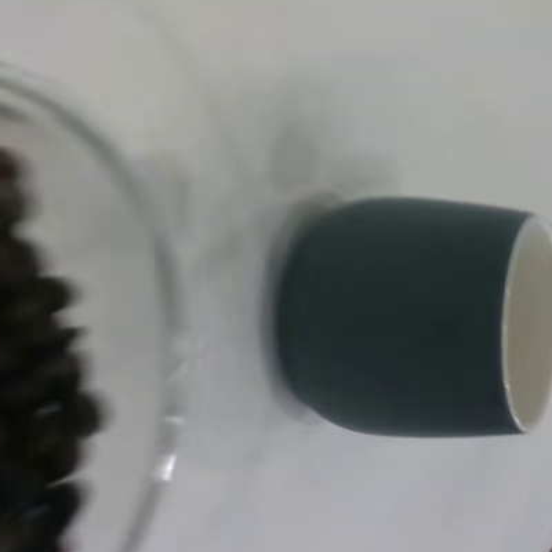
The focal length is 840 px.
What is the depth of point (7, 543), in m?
0.123
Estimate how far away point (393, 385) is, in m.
0.291
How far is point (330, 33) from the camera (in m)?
0.346
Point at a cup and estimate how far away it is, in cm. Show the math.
Position in the image: (417, 316)
Endpoints: (411, 434), (423, 200)
Apparent size = sqrt((423 - 411)**2 + (434 - 200)**2) = 234 px
True size ~ 8.6 cm
Distance from the camera = focal length * true size / apparent size = 840 * 8.6 / 234 = 30.9 cm
